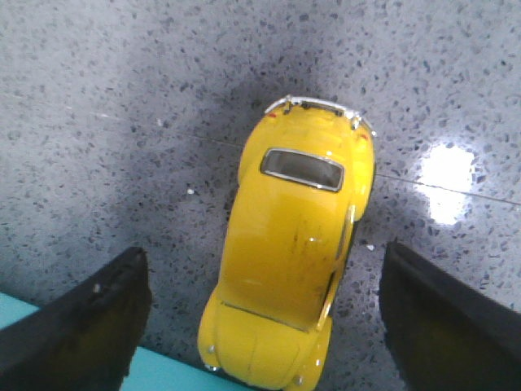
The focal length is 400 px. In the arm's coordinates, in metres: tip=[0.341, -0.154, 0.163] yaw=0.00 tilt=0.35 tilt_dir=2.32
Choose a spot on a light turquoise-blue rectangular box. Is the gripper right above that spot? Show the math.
Light turquoise-blue rectangular box: at (164, 377)
Where the gripper would land: (262, 287)
Offset right in the image ≈ -0.041 m
Offset up in the image ≈ -0.049 m
Image right, in the arm's axes = (cos(yaw), sin(yaw)) = (cos(0.00), sin(0.00)) = (1.000, 0.000)
Image up, in the arm's axes = (-sin(yaw), cos(yaw)) = (0.000, 1.000)
Move = offset right × image right + offset up × image up = -0.041 × (1.000, 0.000) + (-0.049) × (0.000, 1.000) = (-0.041, -0.049) m
New position = tip + move = (0.341, -0.154) + (-0.041, -0.049) = (0.300, -0.203) m
Length of the move = √((-0.041)² + (-0.049)²) = 0.064 m
Lined up (within 0.02 m)? 0.064 ≥ 0.02, so no
